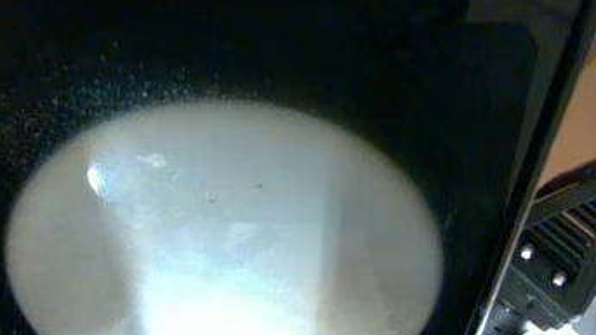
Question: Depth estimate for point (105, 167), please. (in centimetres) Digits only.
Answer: 6.1

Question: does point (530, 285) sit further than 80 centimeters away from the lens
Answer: no

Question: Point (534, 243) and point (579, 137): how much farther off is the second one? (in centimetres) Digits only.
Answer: 53.8

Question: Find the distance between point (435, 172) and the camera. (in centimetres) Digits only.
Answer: 6.4

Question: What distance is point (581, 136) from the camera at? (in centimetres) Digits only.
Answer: 87.3

